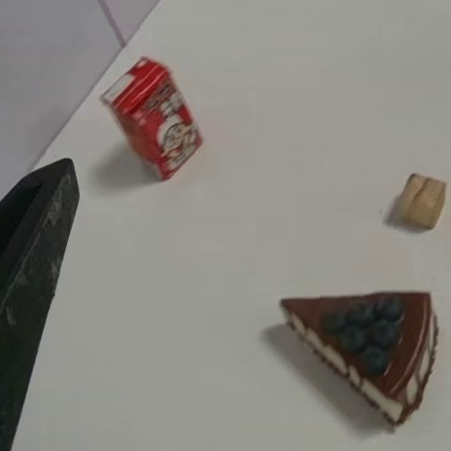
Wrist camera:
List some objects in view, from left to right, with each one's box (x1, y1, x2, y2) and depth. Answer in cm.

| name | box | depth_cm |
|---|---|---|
| red carton | [102, 58, 202, 180] | 46.7 |
| chocolate cake slice | [281, 293, 437, 425] | 35.3 |
| small wooden block | [396, 174, 446, 229] | 41.9 |

